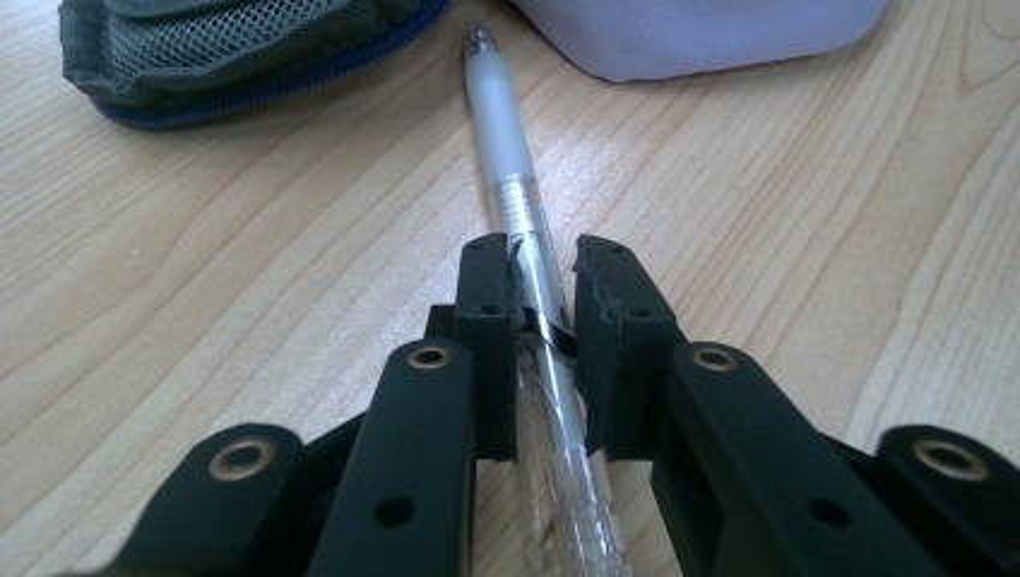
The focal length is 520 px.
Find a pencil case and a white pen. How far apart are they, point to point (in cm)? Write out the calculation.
Pencil case: at (665, 39), depth ≈ 13.0 cm
White pen: at (554, 453), depth ≈ 8.8 cm
Difference in the image plane ≈ 9.5 cm
Depth difference = 13.0 − 8.8 = 4.2 cm
Straight-line distance = √(difference in the image plane² + depth difference²) = √(9.5² + 4.2²) = 10.4 cm
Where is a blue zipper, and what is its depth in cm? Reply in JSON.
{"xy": [224, 104], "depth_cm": 11.8}
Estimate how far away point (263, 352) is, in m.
0.108
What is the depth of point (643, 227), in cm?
12.4
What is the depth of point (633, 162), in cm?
13.2
